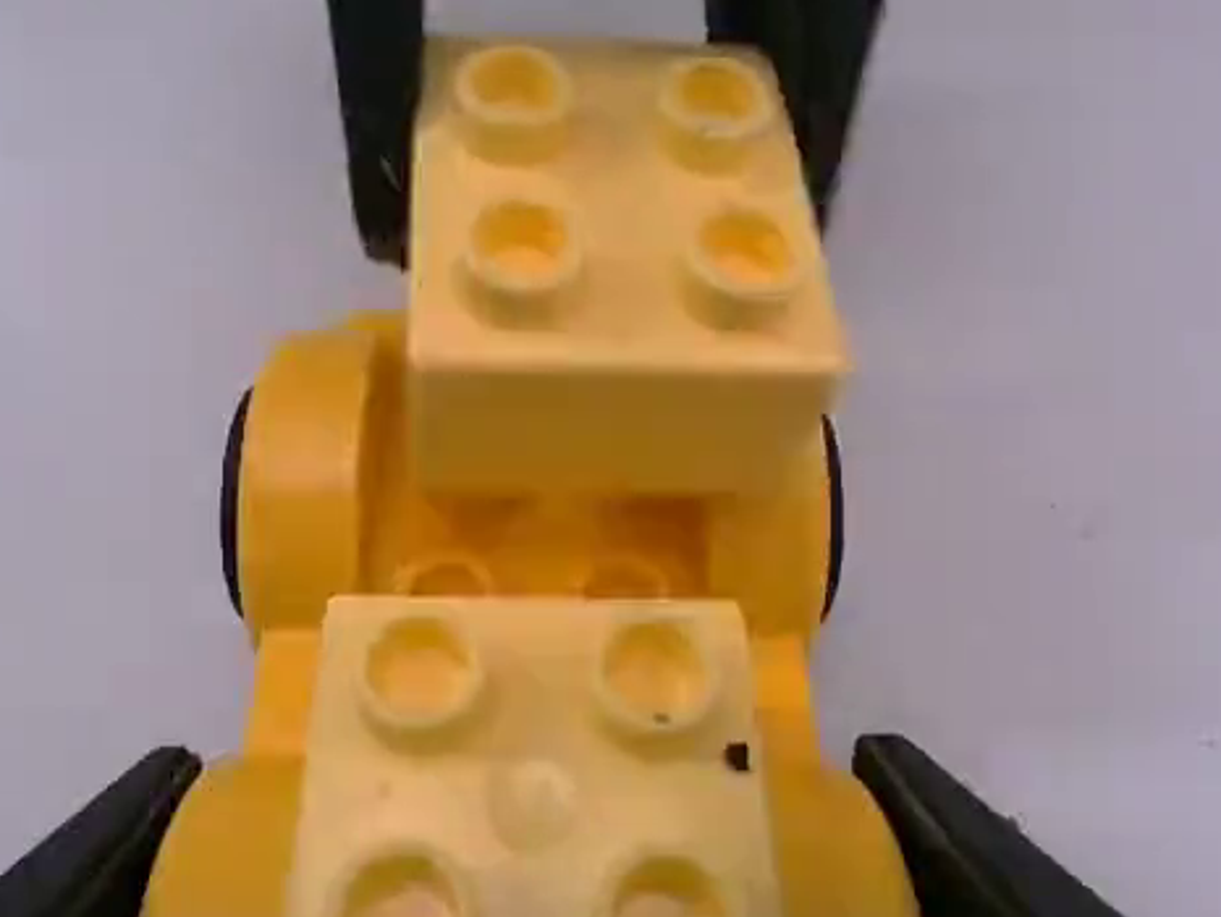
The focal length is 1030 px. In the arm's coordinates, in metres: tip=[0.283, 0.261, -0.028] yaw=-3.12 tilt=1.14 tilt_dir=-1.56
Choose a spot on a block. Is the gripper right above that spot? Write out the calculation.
Block: pixel (627, 334)
Where the gripper would land: (537, 802)
Gap right in the picture ≈ 0.005 m
Gap up in the picture ≈ 0.019 m
Picture right, in the arm's axes = (cos(yaw), sin(yaw)) = (cos(-3.12), sin(-3.12)) = (-1.000, -0.022)
Picture up, in the arm's axes = (-sin(yaw), cos(yaw)) = (0.022, -1.000)
Move = gap right · picture right + gap up · picture up = 0.005 · (-1.000, -0.022) + 0.019 · (0.022, -1.000) = (-0.005, -0.019) m
Target = tip + move = (0.283, 0.261) + (-0.005, -0.019) = (0.278, 0.242) m
Distance to move = √((-0.005)² + (-0.019)²) = 0.01965 m
Lined up (within 0.02 m)? 0.01965 < 0.02, so yes
